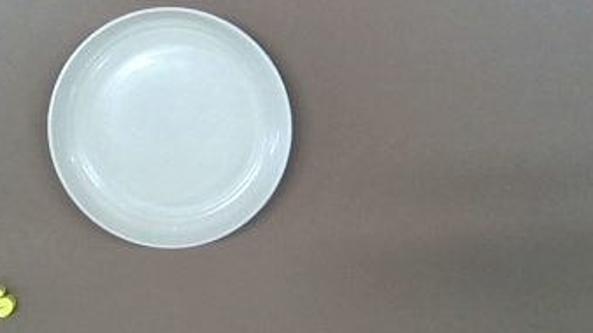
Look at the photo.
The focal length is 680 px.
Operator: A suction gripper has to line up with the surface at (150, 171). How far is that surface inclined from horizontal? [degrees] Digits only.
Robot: 0
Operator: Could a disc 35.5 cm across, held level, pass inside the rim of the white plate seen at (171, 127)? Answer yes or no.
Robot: no
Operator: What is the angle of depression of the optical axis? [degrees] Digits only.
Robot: 78
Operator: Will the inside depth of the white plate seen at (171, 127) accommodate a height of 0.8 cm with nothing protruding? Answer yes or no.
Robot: yes
